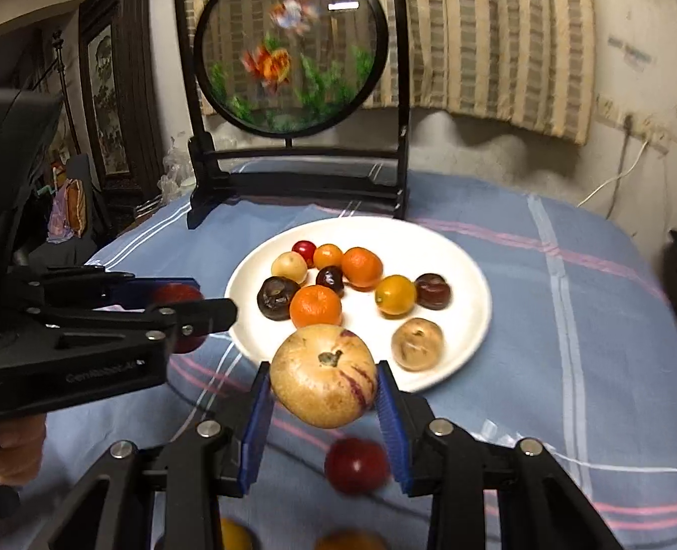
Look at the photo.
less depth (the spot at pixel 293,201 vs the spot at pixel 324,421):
the spot at pixel 324,421
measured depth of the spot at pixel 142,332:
3.5 inches
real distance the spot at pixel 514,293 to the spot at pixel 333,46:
14.7 inches
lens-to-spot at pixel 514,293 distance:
11.8 inches
